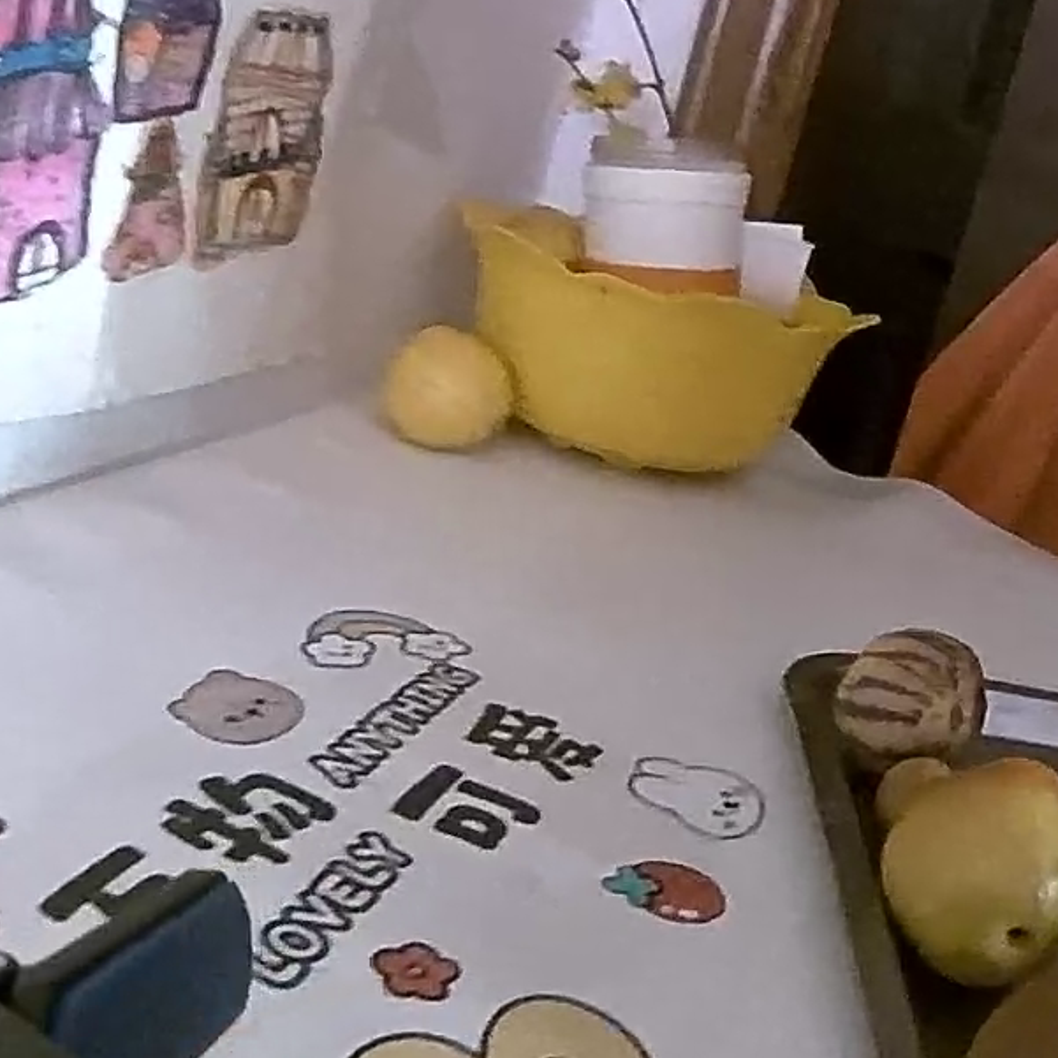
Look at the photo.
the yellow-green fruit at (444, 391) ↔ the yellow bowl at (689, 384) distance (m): 0.12
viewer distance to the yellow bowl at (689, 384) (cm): 62
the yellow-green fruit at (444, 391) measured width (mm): 60
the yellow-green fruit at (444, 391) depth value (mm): 588
